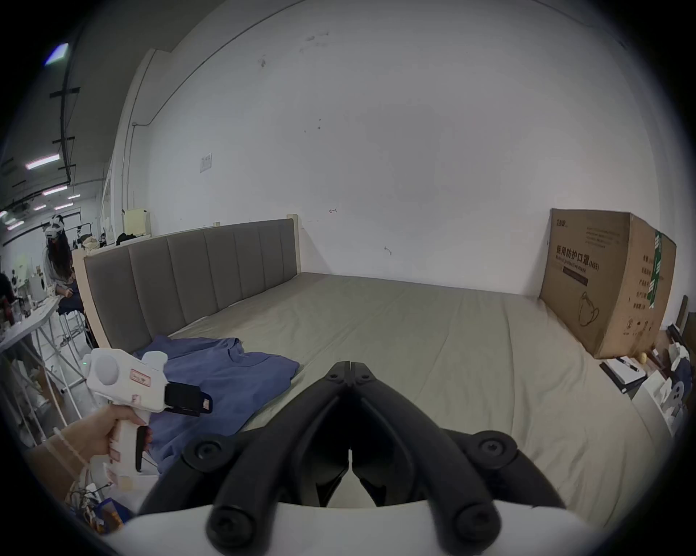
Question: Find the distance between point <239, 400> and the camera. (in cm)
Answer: About 35.3 centimetres from the camera.

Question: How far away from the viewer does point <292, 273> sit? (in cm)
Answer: Looks like 127.3 centimetres.

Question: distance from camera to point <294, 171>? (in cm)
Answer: It's 120.8 centimetres away.

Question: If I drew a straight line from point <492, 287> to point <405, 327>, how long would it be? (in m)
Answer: About 0.676 metres apart.

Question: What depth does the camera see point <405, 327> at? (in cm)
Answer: It's 65.7 centimetres away.

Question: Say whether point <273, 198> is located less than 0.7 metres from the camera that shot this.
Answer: no

